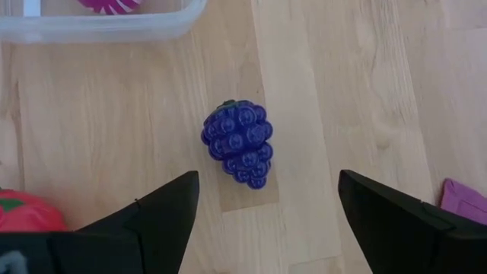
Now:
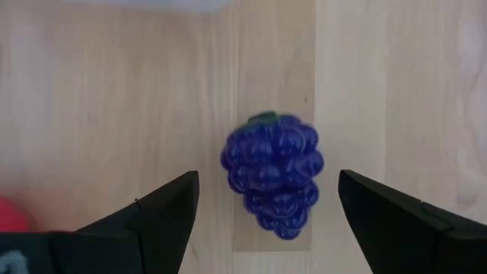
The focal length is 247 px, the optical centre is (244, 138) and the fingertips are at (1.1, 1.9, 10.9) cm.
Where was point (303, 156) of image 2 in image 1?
[257, 125]
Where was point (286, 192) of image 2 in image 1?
[249, 151]
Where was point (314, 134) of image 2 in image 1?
[263, 110]
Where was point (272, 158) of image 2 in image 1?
[235, 129]
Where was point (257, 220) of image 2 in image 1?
[234, 177]
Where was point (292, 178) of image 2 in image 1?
[251, 140]
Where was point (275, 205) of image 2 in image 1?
[243, 161]
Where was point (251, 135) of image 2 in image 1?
[219, 116]
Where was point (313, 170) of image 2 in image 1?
[265, 134]
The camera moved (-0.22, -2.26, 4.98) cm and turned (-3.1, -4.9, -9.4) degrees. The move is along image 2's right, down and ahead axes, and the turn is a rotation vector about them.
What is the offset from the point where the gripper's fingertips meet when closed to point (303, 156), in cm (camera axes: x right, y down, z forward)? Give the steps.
Match in image 1: (257, 125)
Lens distortion: small
Corrected for the turn = (257, 125) rotated by (3.1, 4.9, 9.4) degrees = (281, 116)
Shift in y = 116 - 156 = -40 px
Pixels from centre = 116 - 138 = -22 px
Depth = (focal length * move down - pixels from centre * move ahead) / shift = (247 * (-2.26) - (-22) * 4.98) / (-40) = (-558.22 - (-109.56)) / (-40) = -448.66 / (-40) = 11.2 cm
Right of the camera = (x - centre x) * depth / focal length = (303 - 244) * 11.2 / 247 = 2.7 cm
Down from the camera = (y - centre y) * depth / focal length = (156 - 138) * 11.2 / 247 = 0.8 cm
Offset = (right, down, depth) - fingertips = (2.7, 0.8, 11.2) - (1.1, 1.9, 10.9) = (1.6, -1.1, 0.3) cm
Is that point where the fingertips would close? maybe
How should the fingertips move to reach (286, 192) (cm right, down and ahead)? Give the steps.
Match in image 1: (249, 151)
Lens distortion: small
Corrected for the turn = (249, 151) rotated by (3.1, 4.9, 9.4) degrees = (269, 140)
Shift in y = 140 - 192 = -52 px
Pixels from centre = 140 - 138 = 2 px
Depth = (focal length * move down - pixels from centre * move ahead) / shift = (247 * (-2.26) - 2 * 4.98) / (-52) = (-558.22 - 9.96) / (-52) = -568.18 / (-52) = 10.9 cm
Right of the camera = (x - centre x) * depth / focal length = (286 - 244) * 10.9 / 247 = 1.9 cm
Down from the camera = (y - centre y) * depth / focal length = (192 - 138) * 10.9 / 247 = 2.4 cm
Offset = (right, down, depth) - fingertips = (1.9, 2.4, 10.9) - (1.1, 1.9, 10.9) = (0.8, 0.5, 0.0) cm
Is that point where the fingertips would close? yes
